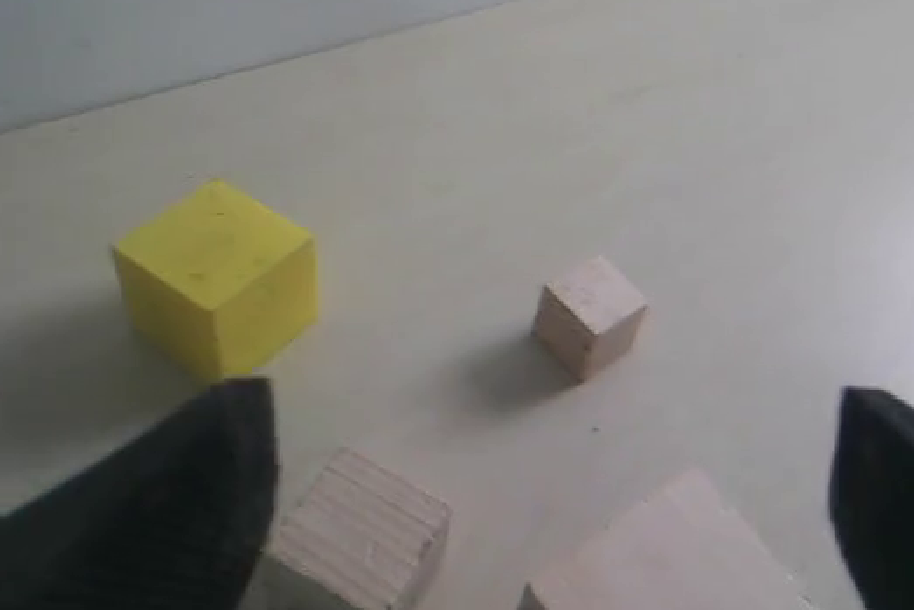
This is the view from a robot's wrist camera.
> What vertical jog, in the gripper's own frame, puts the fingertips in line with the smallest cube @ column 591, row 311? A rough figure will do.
12 cm down
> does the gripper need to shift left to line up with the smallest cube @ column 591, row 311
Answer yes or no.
No
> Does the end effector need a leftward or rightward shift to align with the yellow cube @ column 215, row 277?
Left
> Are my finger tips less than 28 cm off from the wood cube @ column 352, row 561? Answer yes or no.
Yes
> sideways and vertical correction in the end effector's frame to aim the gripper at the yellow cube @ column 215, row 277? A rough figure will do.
15 cm left; 8 cm down
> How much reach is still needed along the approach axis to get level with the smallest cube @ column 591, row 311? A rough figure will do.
Roughly 28 cm
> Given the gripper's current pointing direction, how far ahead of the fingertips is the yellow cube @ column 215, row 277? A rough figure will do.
Roughly 23 cm
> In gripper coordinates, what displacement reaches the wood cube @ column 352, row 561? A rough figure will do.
7 cm left; 15 cm down; 14 cm forward
